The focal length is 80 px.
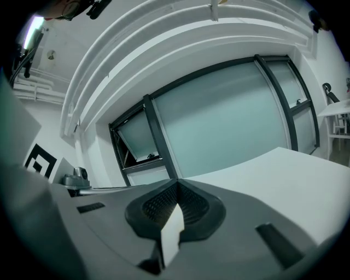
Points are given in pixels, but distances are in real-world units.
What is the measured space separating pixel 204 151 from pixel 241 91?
829 millimetres

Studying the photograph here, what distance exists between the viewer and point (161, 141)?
910 millimetres

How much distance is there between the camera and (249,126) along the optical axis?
0.732 m

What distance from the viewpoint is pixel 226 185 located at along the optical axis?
0.329 m

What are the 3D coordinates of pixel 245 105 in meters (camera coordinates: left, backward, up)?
(-0.764, -0.732, 0.372)

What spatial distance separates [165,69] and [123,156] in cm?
139.4

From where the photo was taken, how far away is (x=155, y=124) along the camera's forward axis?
922 mm

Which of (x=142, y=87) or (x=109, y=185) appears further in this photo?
(x=109, y=185)

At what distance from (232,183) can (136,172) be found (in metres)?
1.205

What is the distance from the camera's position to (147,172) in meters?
1.102

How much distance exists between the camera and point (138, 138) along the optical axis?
122.2cm

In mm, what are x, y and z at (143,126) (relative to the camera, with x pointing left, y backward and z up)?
(471, -1139, 180)

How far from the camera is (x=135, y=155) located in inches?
52.36

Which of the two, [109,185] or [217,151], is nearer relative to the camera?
[217,151]

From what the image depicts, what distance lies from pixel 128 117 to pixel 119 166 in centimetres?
82.2

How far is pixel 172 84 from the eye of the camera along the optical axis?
2.956 feet

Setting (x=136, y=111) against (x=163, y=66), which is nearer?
(x=163, y=66)
